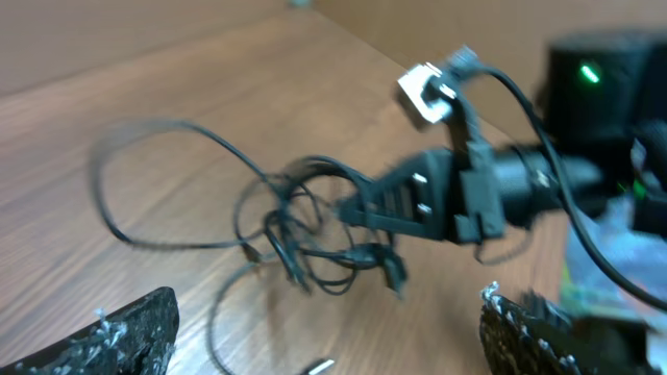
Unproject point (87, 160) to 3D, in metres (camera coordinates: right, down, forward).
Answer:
(-0.318, -0.035, 0.432)

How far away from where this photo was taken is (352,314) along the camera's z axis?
418 mm

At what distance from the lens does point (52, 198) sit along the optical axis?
15.36 inches

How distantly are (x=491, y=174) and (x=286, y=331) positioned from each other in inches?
11.19

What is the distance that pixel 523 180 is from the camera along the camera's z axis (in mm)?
231

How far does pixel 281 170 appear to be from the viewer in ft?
1.715

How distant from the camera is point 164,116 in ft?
1.689

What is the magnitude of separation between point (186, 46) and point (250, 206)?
37.4 centimetres

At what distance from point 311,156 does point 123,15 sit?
367mm

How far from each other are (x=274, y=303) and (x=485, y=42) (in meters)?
0.671

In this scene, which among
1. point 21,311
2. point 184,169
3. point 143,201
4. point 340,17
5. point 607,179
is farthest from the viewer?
point 340,17

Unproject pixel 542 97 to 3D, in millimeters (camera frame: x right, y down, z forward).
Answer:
(144, -63, 232)

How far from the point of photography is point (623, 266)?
83.8 cm

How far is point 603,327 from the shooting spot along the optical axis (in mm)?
326

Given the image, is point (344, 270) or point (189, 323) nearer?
point (189, 323)

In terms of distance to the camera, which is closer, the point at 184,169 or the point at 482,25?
the point at 184,169

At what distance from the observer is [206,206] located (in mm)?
445

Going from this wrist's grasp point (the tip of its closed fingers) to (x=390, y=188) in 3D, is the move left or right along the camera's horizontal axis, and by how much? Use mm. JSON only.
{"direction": "right", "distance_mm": 42}

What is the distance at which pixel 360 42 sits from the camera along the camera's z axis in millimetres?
853

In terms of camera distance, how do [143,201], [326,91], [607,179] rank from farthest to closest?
[326,91] → [143,201] → [607,179]

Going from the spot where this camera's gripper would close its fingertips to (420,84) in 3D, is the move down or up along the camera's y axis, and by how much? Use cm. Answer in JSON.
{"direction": "up", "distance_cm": 10.8}

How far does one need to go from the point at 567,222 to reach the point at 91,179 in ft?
2.662

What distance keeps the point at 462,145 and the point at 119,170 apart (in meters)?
0.420

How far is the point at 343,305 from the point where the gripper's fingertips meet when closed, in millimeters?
345

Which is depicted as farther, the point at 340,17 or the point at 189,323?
the point at 340,17

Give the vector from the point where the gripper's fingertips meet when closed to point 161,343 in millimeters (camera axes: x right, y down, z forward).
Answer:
(-43, 6, -9)

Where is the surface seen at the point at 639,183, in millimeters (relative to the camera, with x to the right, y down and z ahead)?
(196, -3, 216)
